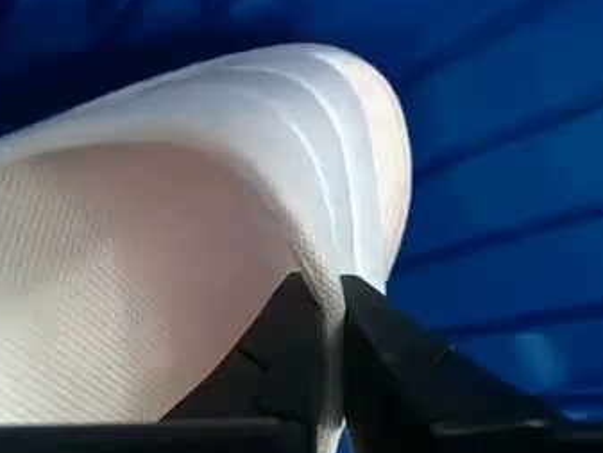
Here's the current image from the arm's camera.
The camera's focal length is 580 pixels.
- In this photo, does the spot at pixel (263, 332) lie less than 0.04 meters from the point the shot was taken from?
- no
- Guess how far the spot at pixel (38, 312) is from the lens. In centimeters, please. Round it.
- 13 centimeters
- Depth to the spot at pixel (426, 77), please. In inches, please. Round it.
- 8 inches
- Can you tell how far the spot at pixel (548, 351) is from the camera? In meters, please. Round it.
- 0.21 meters
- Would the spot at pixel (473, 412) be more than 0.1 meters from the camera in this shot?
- no
